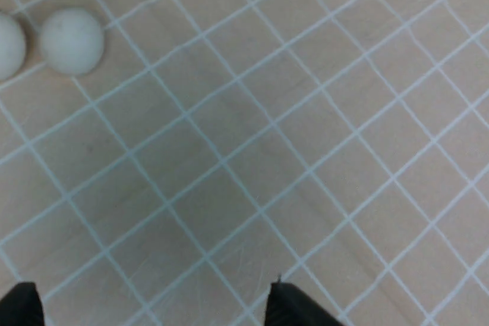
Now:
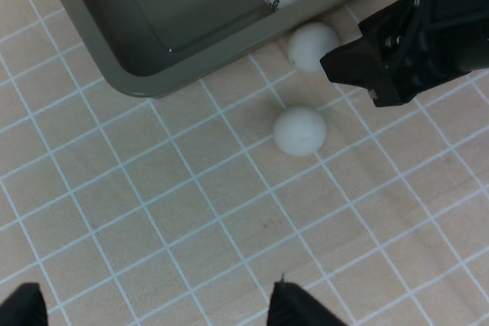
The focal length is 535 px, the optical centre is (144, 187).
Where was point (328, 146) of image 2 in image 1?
[153, 51]
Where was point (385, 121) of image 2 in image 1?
[211, 21]
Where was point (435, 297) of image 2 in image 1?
[289, 210]
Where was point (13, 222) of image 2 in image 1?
out of view
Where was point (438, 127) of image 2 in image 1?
[266, 25]
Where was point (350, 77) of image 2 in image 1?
moved
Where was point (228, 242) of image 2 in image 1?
[42, 174]
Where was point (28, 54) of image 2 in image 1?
out of view
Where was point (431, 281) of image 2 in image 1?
[283, 193]
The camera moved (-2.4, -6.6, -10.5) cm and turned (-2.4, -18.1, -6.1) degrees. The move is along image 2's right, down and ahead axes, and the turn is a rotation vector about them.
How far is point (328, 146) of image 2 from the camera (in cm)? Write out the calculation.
Same point in image 1: (153, 51)
Lens distortion: small
With the camera's turn undone = (153, 51) rotated by (2.4, 18.1, 6.1) degrees = (347, 29)
Disparity in y = 29 - 146 = -117 px
Pixels from centre = 29 - 187 = -158 px
Depth = (focal length * move down - pixels from centre * move ahead) / disparity = (535 * (-6.6) - (-158) * (-10.5)) / (-117) = (-3531 - 1659) / (-117) = -5190 / (-117) = 44.4 cm
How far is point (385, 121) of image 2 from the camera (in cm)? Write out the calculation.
Same point in image 1: (211, 21)
Lens distortion: small
With the camera's turn undone = (211, 21) rotated by (2.4, 18.1, 6.1) degrees = (420, -4)
Disparity in y = -4 - 121 = -125 px
Pixels from centre = -4 - 187 = -191 px
Depth = (focal length * move down - pixels from centre * move ahead) / disparity = (535 * (-6.6) - (-191) * (-10.5)) / (-125) = (-3531 - 2005.5) / (-125) = -5536.5 / (-125) = 44.3 cm
